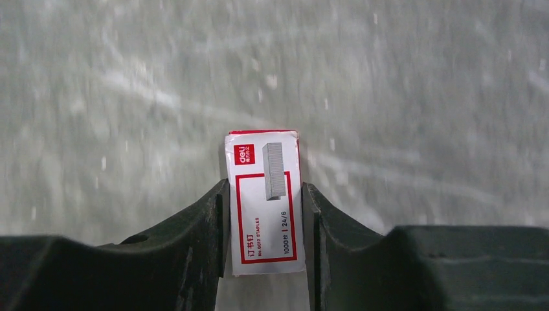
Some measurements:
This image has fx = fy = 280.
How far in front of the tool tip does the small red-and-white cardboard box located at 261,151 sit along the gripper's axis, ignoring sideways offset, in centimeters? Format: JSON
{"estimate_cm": 1.0}
